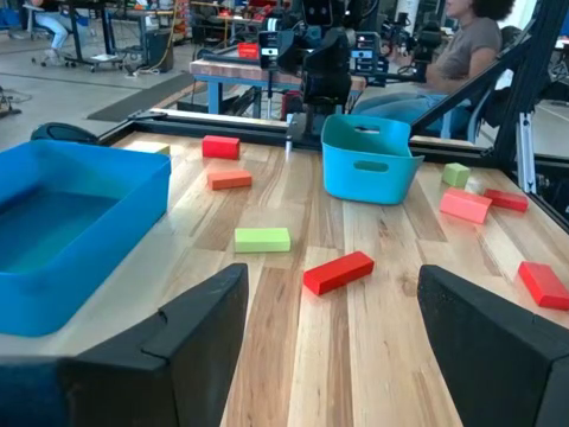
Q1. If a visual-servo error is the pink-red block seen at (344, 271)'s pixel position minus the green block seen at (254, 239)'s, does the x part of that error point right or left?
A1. right

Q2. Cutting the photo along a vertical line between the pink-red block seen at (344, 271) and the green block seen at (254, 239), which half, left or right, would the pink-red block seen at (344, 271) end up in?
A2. right

